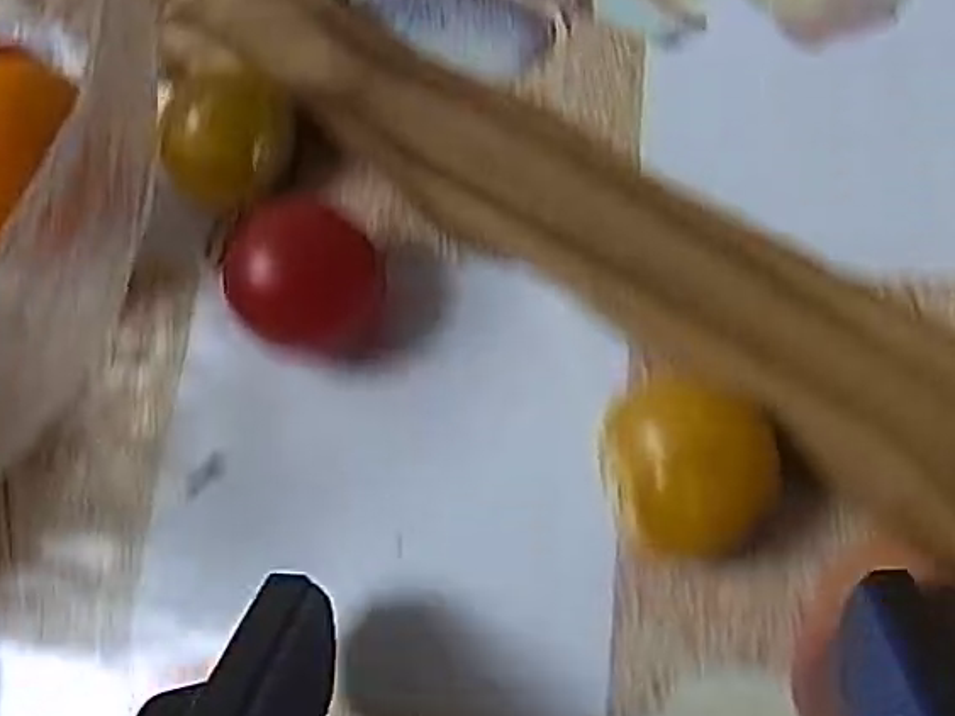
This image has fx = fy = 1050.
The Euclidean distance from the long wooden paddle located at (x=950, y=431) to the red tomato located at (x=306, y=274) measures 8.5 centimetres.
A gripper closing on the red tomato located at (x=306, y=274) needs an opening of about 2.3 centimetres.
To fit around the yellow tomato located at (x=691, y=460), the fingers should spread 2.2 centimetres.
